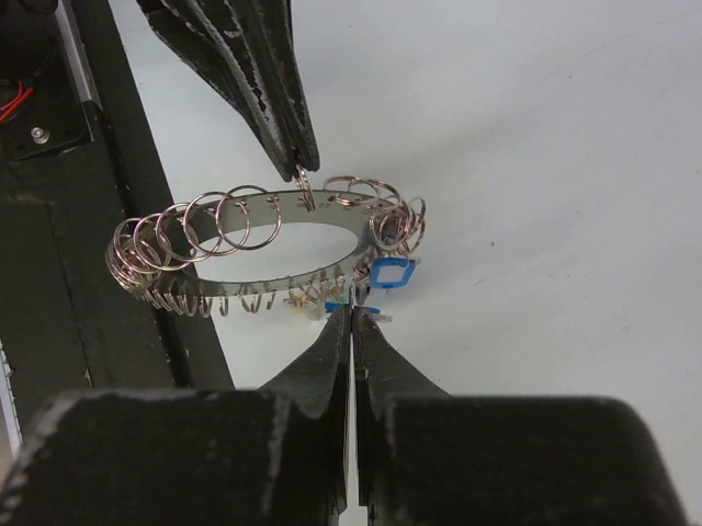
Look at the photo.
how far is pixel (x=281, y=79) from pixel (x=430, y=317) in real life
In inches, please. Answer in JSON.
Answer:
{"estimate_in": 10.3}
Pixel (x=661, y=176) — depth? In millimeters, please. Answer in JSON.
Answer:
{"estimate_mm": 392}
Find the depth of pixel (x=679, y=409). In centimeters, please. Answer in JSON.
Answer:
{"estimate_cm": 34.6}
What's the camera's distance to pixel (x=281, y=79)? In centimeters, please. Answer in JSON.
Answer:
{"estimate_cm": 12.5}
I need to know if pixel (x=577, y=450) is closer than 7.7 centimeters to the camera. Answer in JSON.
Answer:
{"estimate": true}
